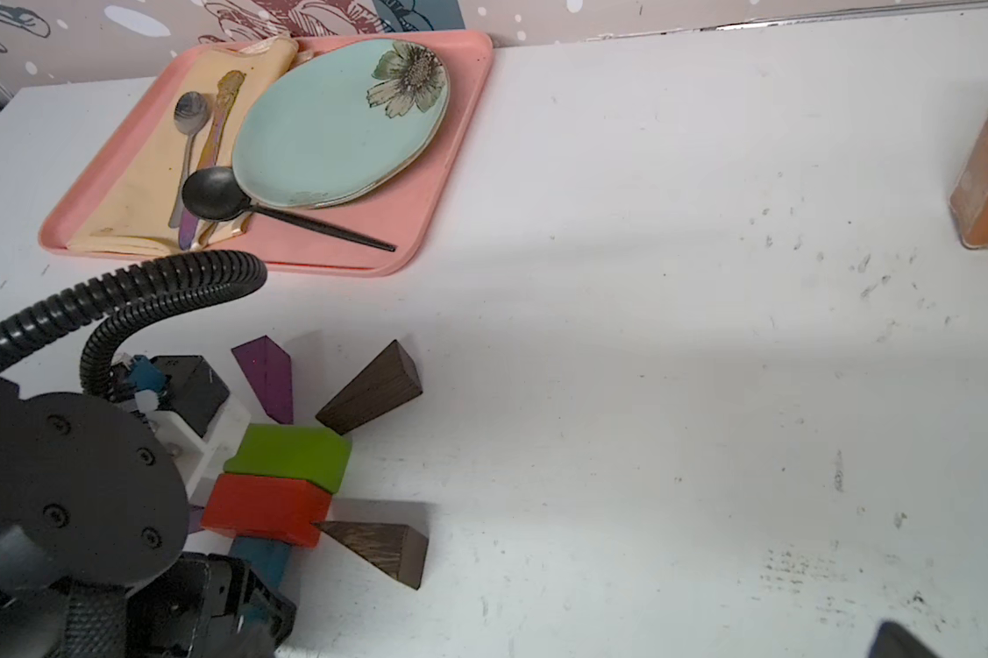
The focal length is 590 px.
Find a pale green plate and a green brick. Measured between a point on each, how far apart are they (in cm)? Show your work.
Pale green plate: at (344, 119), depth ≈ 53.2 cm
Green brick: at (287, 451), depth ≈ 34.7 cm
Gap in the image plane ≈ 24.3 cm
Depth gap = 53.2 - 34.7 = 18.5 cm
Distance = √(gap in the image plane² + depth gap²) = √(24.3² + 18.5²) = 30.5 cm
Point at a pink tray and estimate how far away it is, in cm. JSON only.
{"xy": [392, 215], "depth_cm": 46.8}
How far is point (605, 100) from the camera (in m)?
0.495
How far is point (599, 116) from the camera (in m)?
0.487
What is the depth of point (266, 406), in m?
0.369
